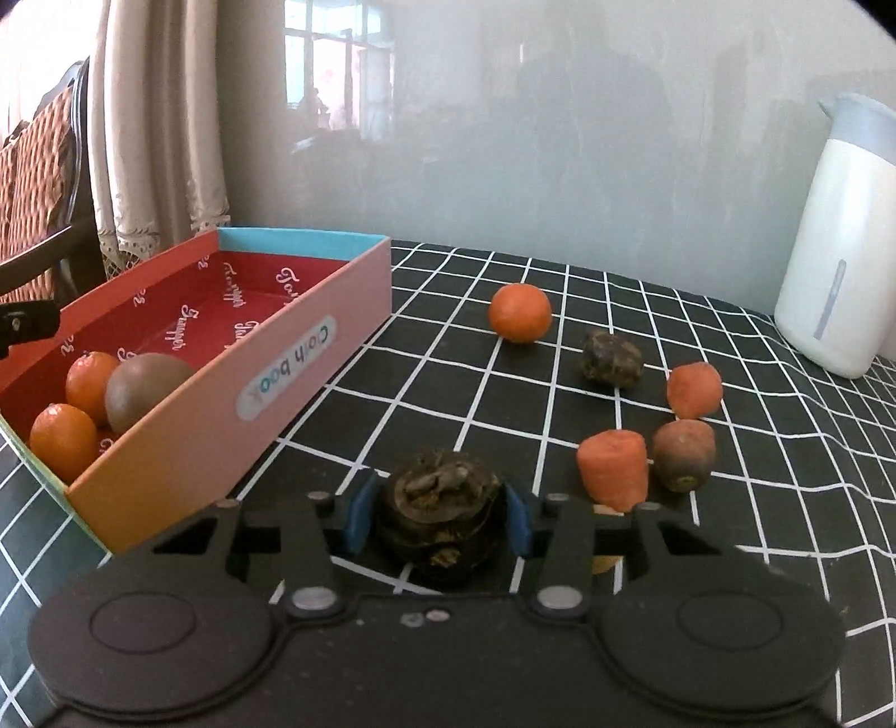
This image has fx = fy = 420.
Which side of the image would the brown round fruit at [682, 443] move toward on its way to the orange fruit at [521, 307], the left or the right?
left
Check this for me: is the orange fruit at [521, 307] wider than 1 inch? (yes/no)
yes
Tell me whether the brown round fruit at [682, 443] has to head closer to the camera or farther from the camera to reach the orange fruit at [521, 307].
farther
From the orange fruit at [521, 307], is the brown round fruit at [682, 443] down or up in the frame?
down
